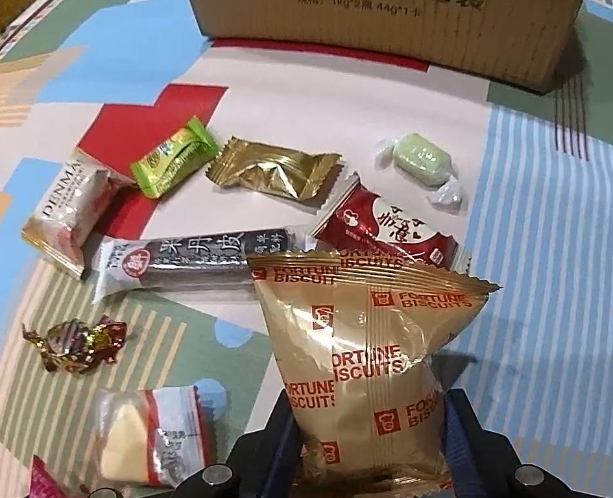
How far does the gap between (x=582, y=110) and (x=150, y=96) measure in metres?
0.266

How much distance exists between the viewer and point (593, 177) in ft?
0.530

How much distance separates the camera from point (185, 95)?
22.7cm

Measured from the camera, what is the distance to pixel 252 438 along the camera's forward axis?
0.092m

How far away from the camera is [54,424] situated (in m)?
0.148

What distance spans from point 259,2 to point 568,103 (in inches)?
7.68

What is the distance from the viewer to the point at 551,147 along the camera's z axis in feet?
0.569

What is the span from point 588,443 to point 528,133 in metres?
0.153

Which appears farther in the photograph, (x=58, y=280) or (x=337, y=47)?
(x=337, y=47)

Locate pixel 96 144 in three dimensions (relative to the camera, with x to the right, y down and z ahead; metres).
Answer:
(-0.134, -0.068, 0.224)

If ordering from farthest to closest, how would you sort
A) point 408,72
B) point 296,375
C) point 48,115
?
point 48,115 > point 408,72 > point 296,375

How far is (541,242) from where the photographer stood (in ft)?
0.497

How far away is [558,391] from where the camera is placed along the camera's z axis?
12.2 cm

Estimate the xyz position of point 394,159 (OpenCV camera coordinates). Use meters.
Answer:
(0.039, -0.041, 0.176)

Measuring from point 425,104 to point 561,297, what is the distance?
4.73 inches

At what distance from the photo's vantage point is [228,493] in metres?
0.071

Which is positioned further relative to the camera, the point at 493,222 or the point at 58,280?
the point at 58,280

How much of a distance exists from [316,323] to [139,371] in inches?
3.86

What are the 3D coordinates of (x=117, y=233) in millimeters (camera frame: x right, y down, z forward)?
(-97, -10, 188)

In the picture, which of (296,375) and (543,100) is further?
(543,100)

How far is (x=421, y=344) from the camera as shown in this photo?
89mm

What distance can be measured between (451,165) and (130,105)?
0.661 feet

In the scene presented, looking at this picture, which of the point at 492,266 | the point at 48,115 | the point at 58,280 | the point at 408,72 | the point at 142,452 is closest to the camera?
the point at 142,452
